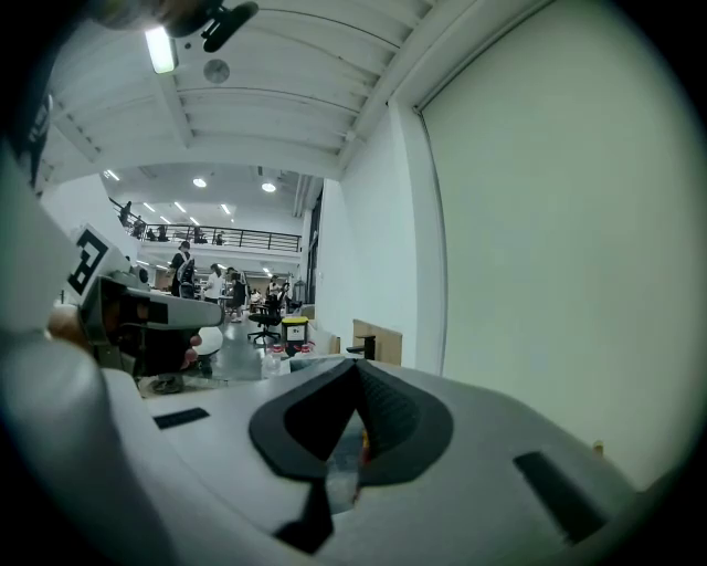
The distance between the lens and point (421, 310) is 0.69 m.
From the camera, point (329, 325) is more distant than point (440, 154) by 1.22 m.
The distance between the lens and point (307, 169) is 1.82 m.
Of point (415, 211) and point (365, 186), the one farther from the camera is point (365, 186).
